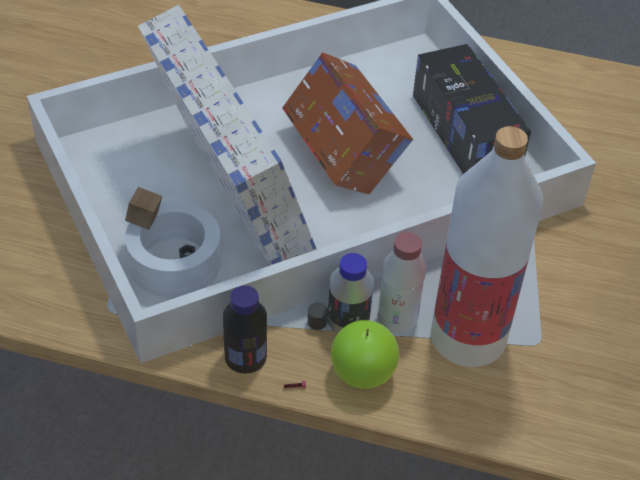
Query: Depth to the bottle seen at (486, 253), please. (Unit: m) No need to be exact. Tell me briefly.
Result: Estimated at 1.2m.
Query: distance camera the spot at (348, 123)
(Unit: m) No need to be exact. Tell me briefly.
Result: 1.4m from the camera.
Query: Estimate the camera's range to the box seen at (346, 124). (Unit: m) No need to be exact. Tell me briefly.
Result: That's 1.4m.
